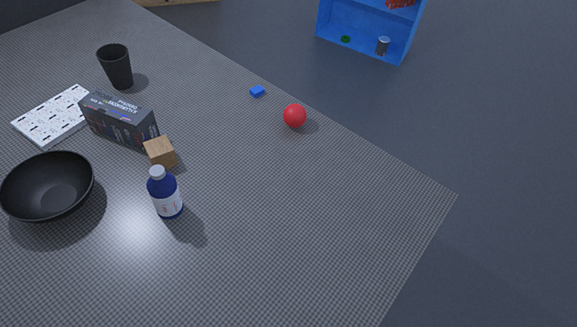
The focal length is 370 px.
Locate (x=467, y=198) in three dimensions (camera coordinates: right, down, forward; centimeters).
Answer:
(85.6, 16.8, 177.0)

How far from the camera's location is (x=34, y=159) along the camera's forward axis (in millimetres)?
854

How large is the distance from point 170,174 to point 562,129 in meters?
2.270

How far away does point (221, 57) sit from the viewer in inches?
48.29

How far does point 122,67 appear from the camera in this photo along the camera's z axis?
40.66 inches

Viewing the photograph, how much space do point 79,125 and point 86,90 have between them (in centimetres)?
13.0

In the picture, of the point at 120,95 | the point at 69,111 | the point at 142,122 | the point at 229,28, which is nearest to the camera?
the point at 142,122

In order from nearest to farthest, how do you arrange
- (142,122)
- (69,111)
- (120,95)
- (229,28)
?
(142,122) < (69,111) < (120,95) < (229,28)

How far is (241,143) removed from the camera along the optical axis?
1.003m

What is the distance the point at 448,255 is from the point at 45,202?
1473mm

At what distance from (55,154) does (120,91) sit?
29.9 centimetres

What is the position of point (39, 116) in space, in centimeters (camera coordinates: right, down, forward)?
(-66.5, -12.7, 98.7)

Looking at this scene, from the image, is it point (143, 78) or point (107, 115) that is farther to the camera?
point (143, 78)

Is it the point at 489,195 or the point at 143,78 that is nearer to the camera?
the point at 143,78

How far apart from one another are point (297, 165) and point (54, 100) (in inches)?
27.52

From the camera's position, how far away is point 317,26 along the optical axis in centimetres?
248.9

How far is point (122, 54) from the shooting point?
42.28 inches

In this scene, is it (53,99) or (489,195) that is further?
(489,195)

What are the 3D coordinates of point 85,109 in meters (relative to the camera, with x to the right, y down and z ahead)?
(-0.511, -0.136, 0.928)

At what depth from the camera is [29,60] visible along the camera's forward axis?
1151 mm

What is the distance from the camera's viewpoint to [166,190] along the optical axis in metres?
0.767

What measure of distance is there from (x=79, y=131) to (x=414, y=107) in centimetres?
175.1

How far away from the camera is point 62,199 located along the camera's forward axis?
855mm
